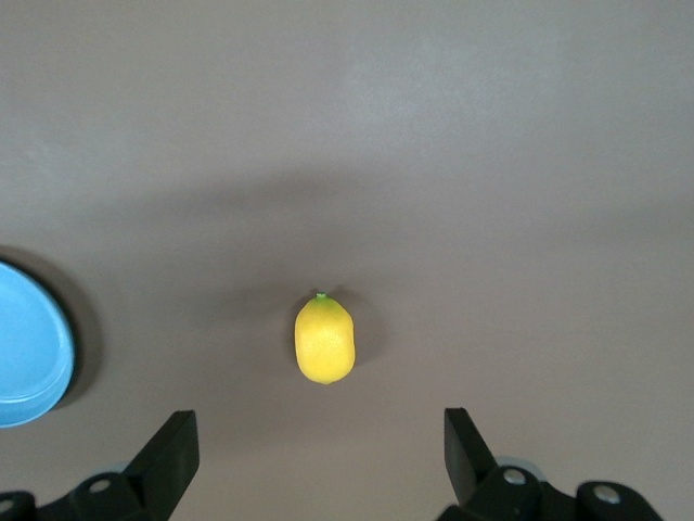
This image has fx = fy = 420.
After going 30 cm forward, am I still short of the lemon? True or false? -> False
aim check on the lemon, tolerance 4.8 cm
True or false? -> True
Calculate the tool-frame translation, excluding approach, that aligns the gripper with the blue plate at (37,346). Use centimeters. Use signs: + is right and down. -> (-32, 6)
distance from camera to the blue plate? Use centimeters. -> 45
